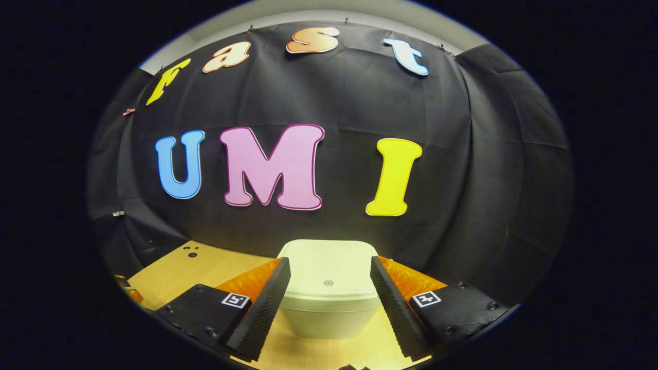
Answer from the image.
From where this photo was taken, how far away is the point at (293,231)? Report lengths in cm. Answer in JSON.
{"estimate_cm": 58.4}
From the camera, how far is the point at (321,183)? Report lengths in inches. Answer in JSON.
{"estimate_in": 20.3}
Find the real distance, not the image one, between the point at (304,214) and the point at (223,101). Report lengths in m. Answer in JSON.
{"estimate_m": 0.547}
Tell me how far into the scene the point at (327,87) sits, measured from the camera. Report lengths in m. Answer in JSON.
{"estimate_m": 0.422}
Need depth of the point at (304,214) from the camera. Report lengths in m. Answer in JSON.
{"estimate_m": 0.555}
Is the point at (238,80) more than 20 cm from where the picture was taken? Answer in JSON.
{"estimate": true}
